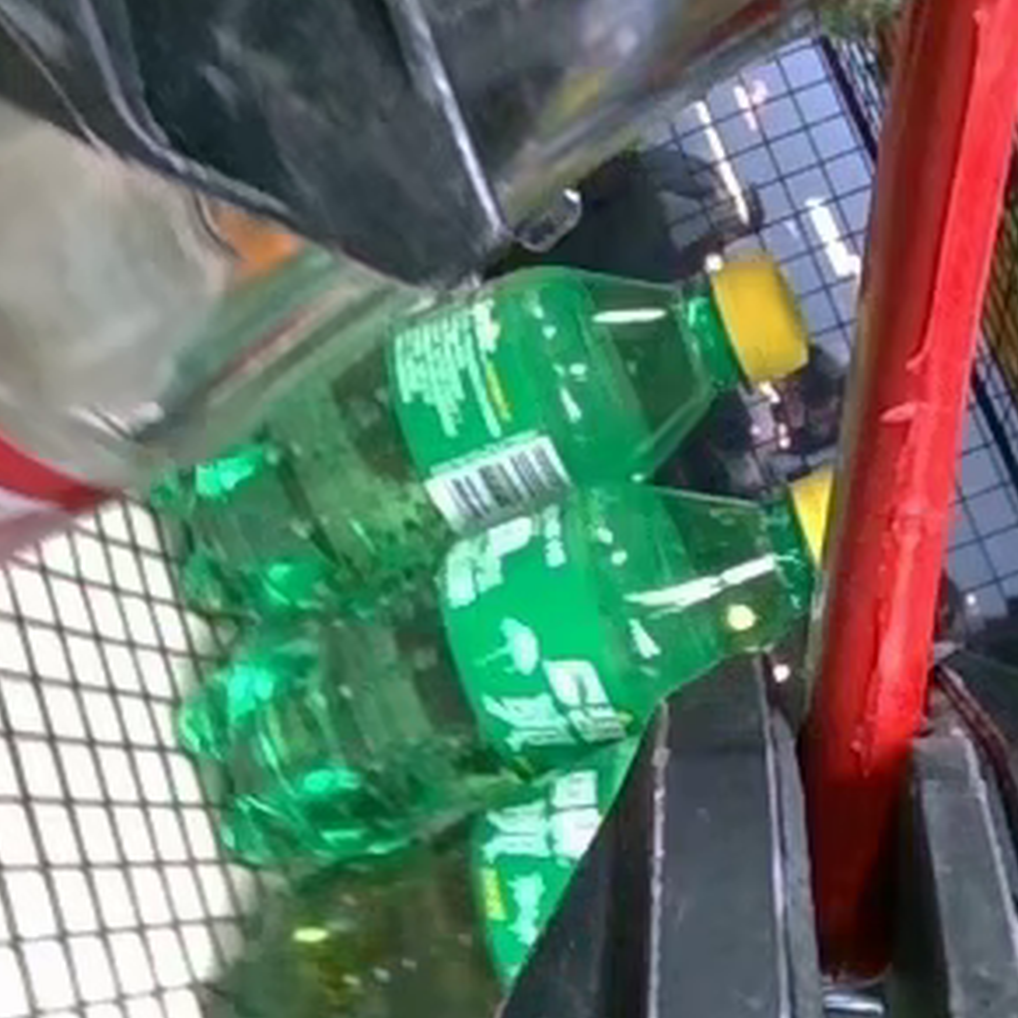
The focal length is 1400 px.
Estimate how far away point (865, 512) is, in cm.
8.3
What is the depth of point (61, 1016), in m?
0.237
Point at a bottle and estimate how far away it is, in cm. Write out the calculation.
Position in the image: (526, 393)
Opposite edges: (186, 563), (782, 277)
Span in pixels = sqrt((782 - 186)^2 + (563 - 277)^2) = 661 px
Physical span: about 16.6 cm
Depth = focal length * physical span / span in pixels = 1400 * 16.6 / 661 = 35.2 cm
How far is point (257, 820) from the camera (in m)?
0.312
